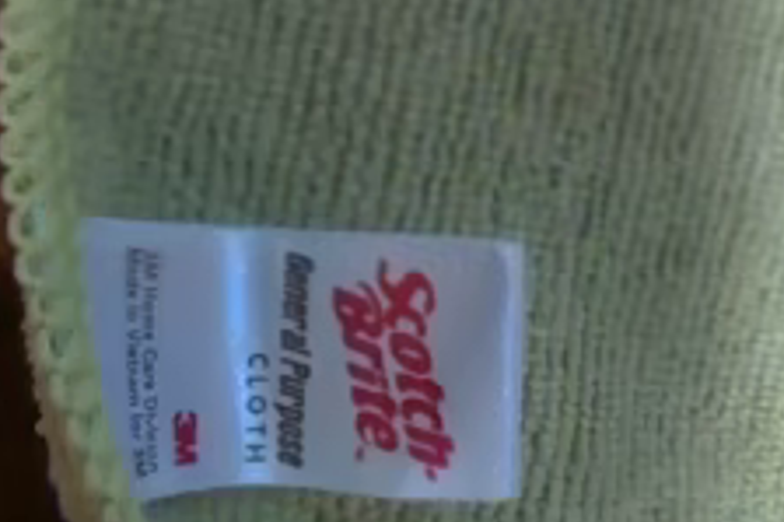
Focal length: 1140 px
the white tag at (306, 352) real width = 0.8in.
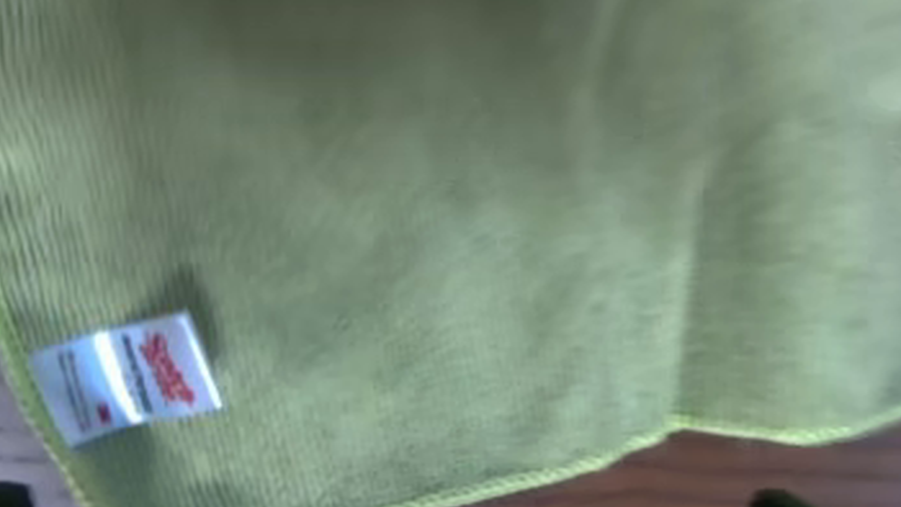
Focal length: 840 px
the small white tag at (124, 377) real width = 0.8in.
